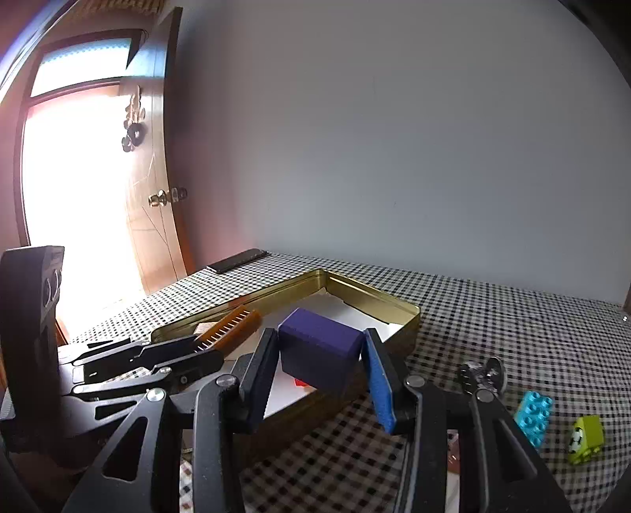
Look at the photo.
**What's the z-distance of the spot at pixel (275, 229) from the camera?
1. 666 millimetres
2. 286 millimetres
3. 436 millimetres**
1.

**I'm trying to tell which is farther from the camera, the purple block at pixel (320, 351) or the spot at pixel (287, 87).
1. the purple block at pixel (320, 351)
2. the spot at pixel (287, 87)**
2.

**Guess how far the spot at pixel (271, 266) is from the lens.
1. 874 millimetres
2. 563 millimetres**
2.

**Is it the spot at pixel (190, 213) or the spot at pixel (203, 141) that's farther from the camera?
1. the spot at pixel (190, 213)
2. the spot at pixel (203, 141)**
1.

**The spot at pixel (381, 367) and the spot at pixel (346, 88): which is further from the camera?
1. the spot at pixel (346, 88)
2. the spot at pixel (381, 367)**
1.

